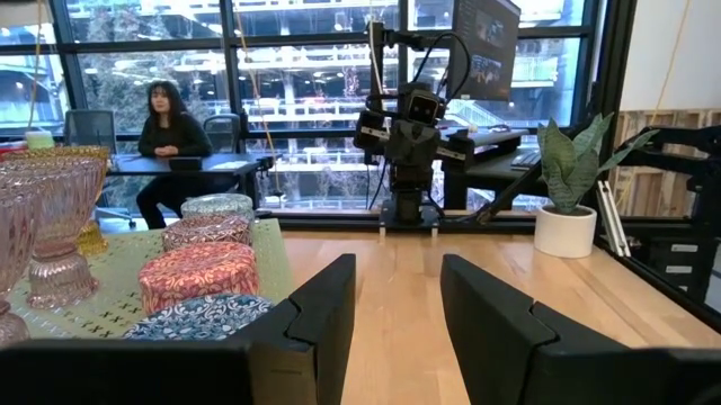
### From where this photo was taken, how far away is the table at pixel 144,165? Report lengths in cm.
The table at pixel 144,165 sits about 227 cm away.

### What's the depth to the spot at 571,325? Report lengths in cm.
The depth is 6 cm.

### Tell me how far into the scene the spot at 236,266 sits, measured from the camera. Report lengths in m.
Estimated at 0.21 m.

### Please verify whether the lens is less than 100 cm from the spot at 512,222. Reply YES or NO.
YES

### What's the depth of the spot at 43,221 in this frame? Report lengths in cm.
About 22 cm.

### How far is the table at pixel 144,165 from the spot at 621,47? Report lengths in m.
Estimated: 2.46 m.

